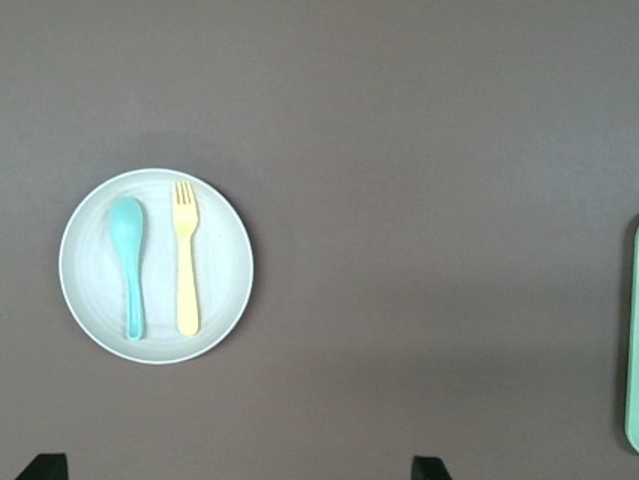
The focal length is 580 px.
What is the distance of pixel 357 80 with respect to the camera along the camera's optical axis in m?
0.60

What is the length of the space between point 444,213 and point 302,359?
0.687 feet

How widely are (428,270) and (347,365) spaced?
129mm

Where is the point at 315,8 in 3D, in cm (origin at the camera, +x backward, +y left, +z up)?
(-59.8, 0.5, 23.2)

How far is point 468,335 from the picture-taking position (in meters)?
0.61

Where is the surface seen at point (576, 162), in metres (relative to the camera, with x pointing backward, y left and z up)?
(-0.613, -0.260, 0.078)

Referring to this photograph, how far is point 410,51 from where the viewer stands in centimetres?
60.3

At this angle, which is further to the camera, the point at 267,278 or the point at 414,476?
the point at 267,278

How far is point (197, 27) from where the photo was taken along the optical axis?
594 mm

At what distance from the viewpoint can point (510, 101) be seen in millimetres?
609

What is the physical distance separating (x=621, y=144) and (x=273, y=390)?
43.5 centimetres

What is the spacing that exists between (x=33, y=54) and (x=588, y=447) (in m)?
0.71

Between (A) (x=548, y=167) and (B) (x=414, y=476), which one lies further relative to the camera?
(A) (x=548, y=167)

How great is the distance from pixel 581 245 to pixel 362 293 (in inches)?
9.01

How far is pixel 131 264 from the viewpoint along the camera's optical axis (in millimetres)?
584

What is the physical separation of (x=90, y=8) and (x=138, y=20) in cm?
5.1

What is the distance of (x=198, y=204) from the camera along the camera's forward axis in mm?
592

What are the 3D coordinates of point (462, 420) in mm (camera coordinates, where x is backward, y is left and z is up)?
(-610, -150, -190)

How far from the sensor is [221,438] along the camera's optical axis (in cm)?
59.9

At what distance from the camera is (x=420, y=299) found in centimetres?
60.7
